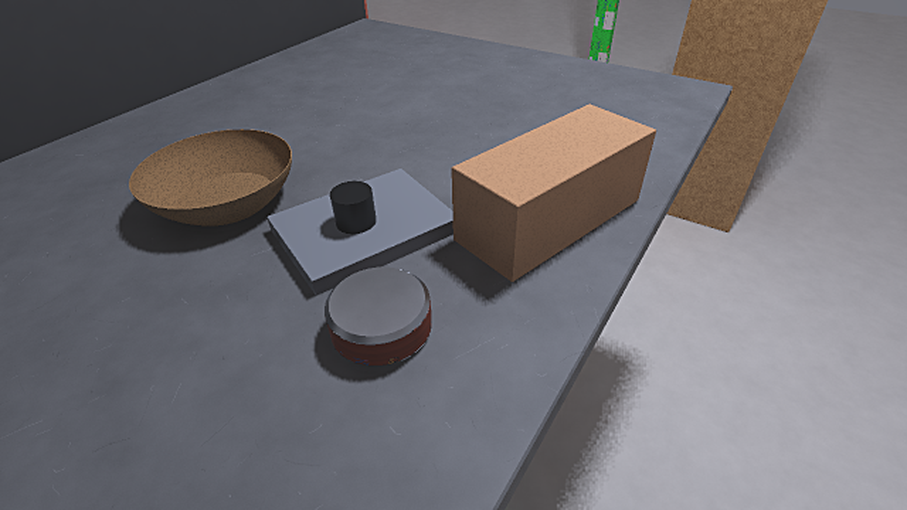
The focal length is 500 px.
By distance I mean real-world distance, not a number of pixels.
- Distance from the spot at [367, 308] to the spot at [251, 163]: 32 cm
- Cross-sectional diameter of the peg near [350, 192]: 4 cm
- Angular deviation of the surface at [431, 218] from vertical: 90°
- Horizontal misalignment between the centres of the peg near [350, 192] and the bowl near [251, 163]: 18 cm
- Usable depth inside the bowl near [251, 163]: 4 cm
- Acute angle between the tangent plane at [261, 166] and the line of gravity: 46°
